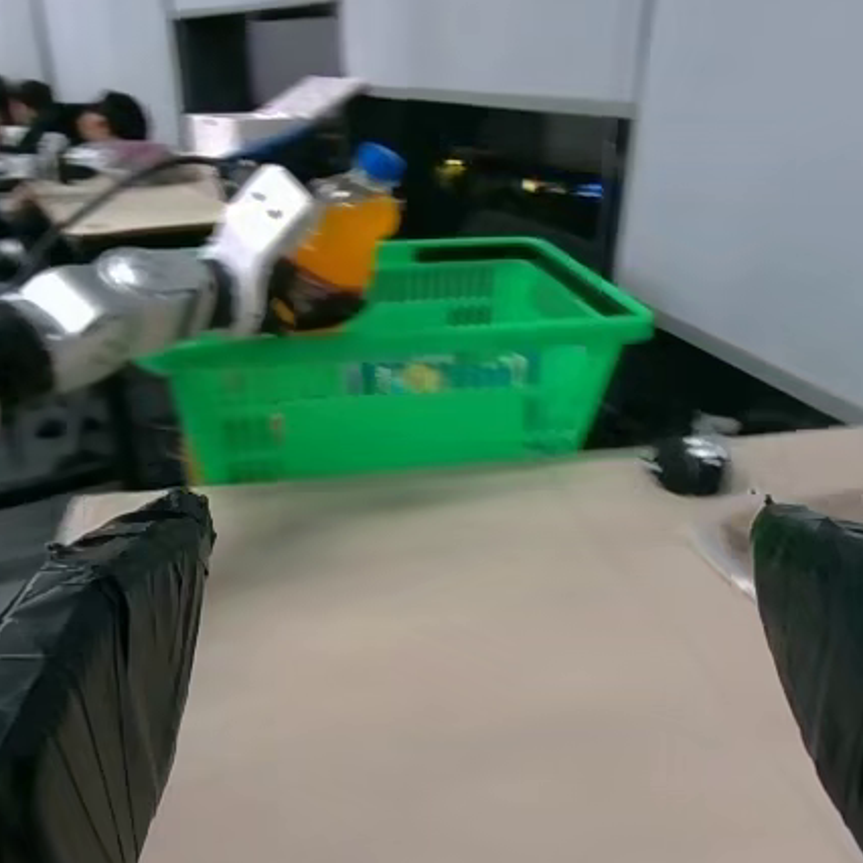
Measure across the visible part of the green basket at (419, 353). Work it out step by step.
Real size ≈ 38.1 cm
Opposite edges: (164, 376), (650, 334)
Apparent size = sqrt((650 - 164)^2 + (376 - 334)^2) = 488 px
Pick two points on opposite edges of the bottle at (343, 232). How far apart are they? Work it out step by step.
Real size ≈ 14.0 cm
Opposite edges: (300, 331), (381, 146)
Apparent size = sqrt((381 - 300)^2 + (331 - 146)^2) = 202 px
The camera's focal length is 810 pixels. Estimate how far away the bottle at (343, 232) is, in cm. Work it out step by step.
Depth = focal length * real size / apparent size = 810 * 14.0 / 202 = 56.1 cm
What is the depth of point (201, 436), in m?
0.618
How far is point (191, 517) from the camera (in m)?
0.098
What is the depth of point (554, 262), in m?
0.792
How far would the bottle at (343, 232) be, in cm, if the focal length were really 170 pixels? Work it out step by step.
Depth = focal length * real size / apparent size = 170 * 14.0 / 202 = 11.8 cm
